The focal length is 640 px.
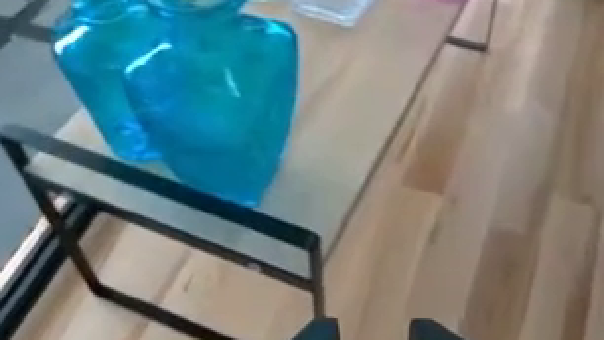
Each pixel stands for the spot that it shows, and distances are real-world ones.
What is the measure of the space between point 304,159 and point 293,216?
44mm

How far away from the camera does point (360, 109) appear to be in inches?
16.21

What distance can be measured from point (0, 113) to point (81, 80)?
5.762 feet

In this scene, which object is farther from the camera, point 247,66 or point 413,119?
point 413,119

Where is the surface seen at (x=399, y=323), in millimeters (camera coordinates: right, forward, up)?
(73, 469, -115)

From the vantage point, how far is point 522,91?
24.66 inches

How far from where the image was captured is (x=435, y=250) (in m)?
0.510

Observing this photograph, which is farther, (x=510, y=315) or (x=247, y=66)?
(x=510, y=315)

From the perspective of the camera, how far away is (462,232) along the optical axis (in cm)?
51.9

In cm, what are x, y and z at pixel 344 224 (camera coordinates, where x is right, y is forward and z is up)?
(2.4, 35.4, -3.1)

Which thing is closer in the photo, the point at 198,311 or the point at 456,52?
the point at 198,311

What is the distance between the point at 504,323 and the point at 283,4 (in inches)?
11.30

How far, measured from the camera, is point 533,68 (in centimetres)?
64.7

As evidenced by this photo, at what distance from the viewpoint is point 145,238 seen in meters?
0.537

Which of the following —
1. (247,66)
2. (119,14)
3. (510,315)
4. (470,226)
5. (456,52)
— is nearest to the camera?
(247,66)

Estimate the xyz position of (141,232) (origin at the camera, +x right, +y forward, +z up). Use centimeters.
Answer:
(-13.5, 54.0, -5.3)

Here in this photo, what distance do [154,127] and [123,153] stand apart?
0.068m

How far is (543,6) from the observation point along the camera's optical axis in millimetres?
712

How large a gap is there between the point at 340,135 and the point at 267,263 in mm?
100

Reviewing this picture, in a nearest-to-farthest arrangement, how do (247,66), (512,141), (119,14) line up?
(247,66)
(119,14)
(512,141)

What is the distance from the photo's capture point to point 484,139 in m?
0.587

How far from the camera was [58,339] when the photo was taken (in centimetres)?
47.8

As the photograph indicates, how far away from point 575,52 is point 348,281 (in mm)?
359
